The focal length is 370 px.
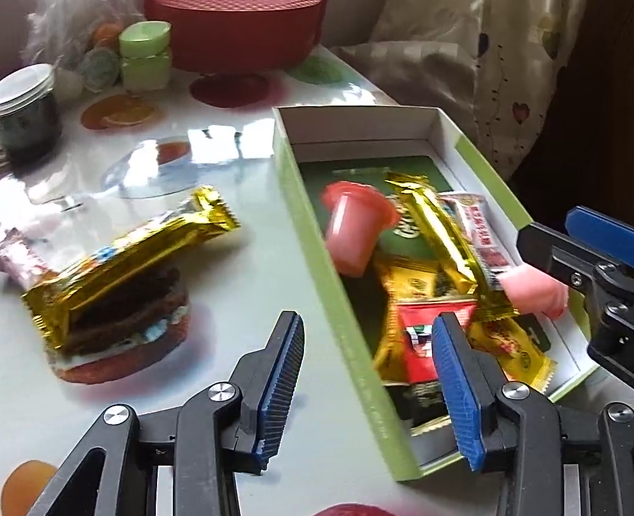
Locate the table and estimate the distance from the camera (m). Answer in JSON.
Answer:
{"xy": [261, 259], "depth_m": 0.214}

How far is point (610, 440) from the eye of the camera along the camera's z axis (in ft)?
0.164

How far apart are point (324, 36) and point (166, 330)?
621 mm

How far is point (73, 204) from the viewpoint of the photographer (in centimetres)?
21.6

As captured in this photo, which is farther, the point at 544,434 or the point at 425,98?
the point at 425,98

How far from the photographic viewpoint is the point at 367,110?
268mm

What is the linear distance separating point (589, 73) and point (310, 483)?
870 mm

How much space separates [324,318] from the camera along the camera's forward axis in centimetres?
19.7

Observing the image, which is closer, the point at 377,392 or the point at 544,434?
the point at 544,434

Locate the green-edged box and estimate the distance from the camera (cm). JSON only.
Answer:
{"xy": [361, 366], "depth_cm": 16.1}

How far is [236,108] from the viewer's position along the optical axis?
12.07 inches

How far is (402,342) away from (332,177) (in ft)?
0.461

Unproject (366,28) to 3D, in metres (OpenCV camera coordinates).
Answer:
(0.087, -0.455, 0.619)

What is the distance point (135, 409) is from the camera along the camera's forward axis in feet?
0.496

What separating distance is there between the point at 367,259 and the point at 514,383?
12.8 centimetres

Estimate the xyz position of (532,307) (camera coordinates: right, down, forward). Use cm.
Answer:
(12.8, 3.2, 19.0)

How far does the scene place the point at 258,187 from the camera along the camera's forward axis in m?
0.250

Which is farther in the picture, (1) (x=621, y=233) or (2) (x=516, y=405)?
(1) (x=621, y=233)

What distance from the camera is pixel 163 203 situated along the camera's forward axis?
229 mm
